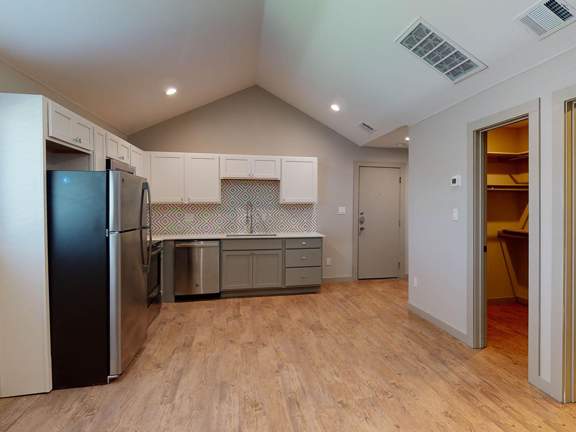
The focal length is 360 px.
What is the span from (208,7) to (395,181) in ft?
14.4

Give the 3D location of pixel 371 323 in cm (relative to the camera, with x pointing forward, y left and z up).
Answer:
(407, -97, -122)

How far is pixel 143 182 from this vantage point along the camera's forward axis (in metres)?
3.49

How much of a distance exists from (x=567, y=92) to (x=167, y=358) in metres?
3.74

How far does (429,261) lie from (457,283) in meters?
0.58

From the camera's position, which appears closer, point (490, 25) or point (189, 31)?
point (490, 25)

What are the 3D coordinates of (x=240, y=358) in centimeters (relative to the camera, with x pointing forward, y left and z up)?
(326, 40, -125)

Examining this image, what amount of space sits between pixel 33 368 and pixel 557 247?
3.75 metres

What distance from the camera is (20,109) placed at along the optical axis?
261cm

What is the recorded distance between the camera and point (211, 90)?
516cm

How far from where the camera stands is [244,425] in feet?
7.47

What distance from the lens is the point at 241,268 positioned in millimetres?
5276

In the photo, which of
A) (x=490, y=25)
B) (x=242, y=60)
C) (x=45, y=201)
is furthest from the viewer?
(x=242, y=60)

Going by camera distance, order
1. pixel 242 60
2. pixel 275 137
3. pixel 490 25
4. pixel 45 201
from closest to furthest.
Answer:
pixel 490 25 → pixel 45 201 → pixel 242 60 → pixel 275 137

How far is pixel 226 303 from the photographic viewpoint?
511 cm

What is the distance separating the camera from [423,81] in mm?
3354

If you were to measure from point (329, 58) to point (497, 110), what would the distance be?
1833 millimetres

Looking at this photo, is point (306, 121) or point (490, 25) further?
point (306, 121)

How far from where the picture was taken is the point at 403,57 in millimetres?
3123

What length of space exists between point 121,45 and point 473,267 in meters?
3.66

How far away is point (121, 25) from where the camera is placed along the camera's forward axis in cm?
282

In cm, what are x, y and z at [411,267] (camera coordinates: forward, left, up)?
(448, -159, -65)

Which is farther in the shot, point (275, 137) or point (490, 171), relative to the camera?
point (275, 137)
